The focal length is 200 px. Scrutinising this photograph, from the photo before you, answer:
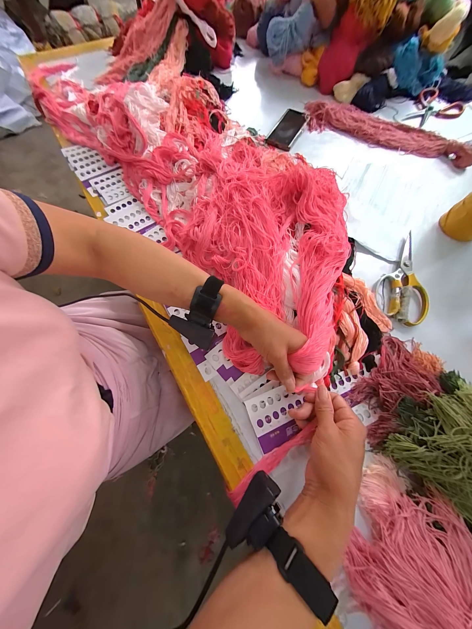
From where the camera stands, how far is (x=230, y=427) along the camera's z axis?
0.998 ft

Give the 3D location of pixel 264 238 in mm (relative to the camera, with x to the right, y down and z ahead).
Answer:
(49, -129, 338)

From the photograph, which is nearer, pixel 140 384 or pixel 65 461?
pixel 65 461

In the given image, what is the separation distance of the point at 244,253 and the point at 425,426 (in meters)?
0.359

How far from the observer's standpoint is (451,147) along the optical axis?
0.529 metres

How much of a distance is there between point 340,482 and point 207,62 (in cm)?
109.2

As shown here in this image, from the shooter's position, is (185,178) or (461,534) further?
(185,178)

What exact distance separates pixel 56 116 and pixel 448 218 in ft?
3.310

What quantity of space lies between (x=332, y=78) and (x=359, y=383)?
0.898 metres

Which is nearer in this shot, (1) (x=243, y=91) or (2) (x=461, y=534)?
(2) (x=461, y=534)

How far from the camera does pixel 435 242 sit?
0.453 m

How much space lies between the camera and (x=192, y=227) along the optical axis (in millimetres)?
373

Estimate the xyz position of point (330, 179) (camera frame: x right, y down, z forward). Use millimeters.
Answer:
(188, -267, 397)

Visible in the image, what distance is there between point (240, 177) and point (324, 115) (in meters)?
0.446

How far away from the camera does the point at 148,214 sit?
17.30 inches

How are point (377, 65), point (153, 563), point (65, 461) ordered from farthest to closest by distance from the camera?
point (153, 563) → point (377, 65) → point (65, 461)

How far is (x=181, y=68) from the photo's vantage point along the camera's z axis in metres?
0.631

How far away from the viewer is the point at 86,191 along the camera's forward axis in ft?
1.538

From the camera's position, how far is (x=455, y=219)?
0.426 meters

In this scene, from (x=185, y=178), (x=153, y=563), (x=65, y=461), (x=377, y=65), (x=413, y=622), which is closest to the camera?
(x=65, y=461)

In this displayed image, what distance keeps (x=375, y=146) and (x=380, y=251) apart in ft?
1.196

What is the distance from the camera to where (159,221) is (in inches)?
17.01

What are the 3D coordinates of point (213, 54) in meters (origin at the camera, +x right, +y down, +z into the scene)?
(-0.074, -0.837, 0.645)
